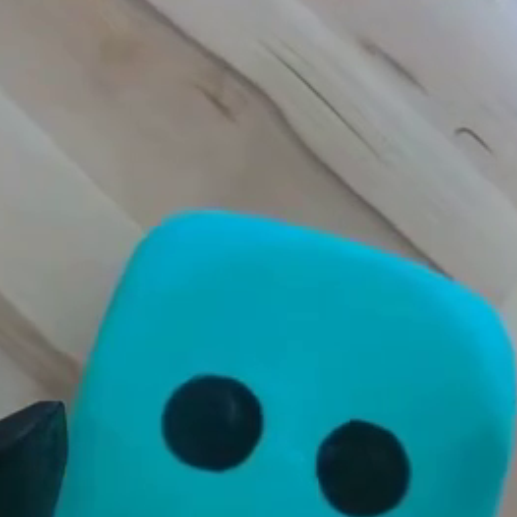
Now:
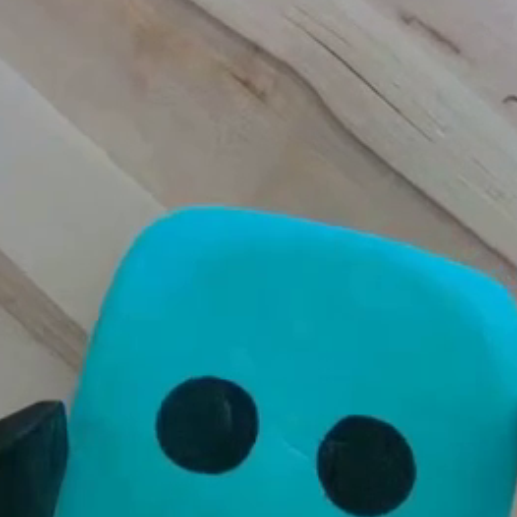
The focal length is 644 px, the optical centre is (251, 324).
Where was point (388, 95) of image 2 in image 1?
[349, 119]
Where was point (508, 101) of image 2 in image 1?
[460, 132]
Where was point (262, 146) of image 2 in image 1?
[226, 160]
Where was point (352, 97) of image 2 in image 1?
[315, 119]
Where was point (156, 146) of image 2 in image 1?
[121, 154]
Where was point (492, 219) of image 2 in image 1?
[443, 242]
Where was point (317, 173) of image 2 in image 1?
[279, 190]
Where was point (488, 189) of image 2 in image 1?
[440, 214]
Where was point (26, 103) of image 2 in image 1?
out of view
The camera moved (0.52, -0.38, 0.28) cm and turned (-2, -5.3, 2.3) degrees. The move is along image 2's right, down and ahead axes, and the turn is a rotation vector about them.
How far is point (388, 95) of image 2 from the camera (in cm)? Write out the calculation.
Same point in image 1: (349, 119)
Lens distortion: small
Without the rotation = (349, 119) rotated by (2, 5.3, -2.3) degrees = (403, 85)
Parallax in x = 403 - 388 = 15 px
Pixels from centre = 403 - 251 = 152 px
Depth = (focal length · move right - pixels from centre · move ahead) / parallax = (644 · 0.52 - 152 · 0.28) / 15 = (334.88 - 42.56) / 15 = 292.32 / 15 = 19.5 cm
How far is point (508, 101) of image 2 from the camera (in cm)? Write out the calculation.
Same point in image 1: (460, 132)
Lens distortion: small
Without the rotation = (460, 132) rotated by (2, 5.3, -2.3) degrees = (522, 90)
Parallax in x = 522 - 508 = 14 px
Pixels from centre = 522 - 251 = 271 px
Depth = (focal length · move right - pixels from centre · move ahead) / parallax = (644 · 0.52 - 271 · 0.28) / 14 = (334.88 - 75.88) / 14 = 259 / 14 = 18.5 cm
